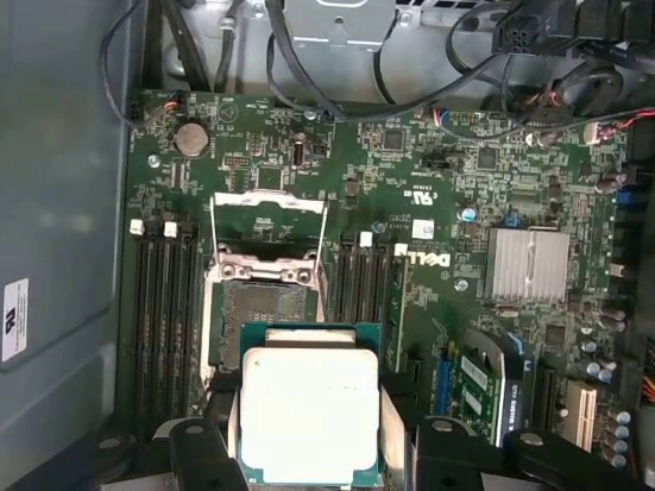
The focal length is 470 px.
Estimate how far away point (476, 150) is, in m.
0.29
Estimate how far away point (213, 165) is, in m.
0.29
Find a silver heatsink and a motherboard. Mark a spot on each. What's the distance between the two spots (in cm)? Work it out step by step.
Silver heatsink: pixel (527, 258), depth ≈ 28.1 cm
Motherboard: pixel (268, 212), depth ≈ 29.4 cm
Difference in the image plane ≈ 15.9 cm
Depth difference = 29.4 − 28.1 = 1.3 cm
Total distance = √(difference in the image plane² + depth difference²) = √(15.9² + 1.3²) = 16.0 cm
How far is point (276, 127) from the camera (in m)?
0.29
